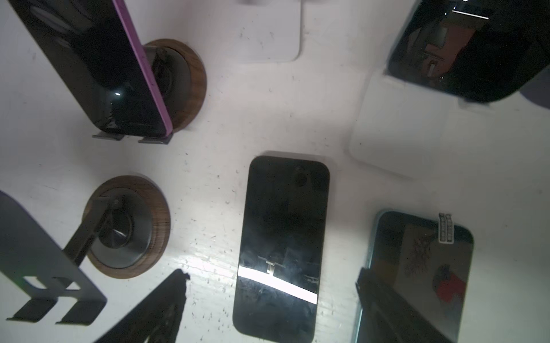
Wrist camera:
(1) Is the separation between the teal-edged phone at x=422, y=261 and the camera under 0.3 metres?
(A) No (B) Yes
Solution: B
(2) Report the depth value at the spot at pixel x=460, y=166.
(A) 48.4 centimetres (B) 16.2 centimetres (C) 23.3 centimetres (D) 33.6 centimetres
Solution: B
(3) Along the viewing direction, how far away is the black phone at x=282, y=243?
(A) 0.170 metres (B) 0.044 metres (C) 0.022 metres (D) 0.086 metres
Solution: A
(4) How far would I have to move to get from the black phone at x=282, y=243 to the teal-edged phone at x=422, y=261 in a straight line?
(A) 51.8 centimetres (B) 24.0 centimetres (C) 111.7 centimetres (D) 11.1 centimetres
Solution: D
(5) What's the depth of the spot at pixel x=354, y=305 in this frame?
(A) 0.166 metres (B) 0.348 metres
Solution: A
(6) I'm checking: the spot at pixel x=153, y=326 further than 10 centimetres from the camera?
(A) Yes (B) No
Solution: B
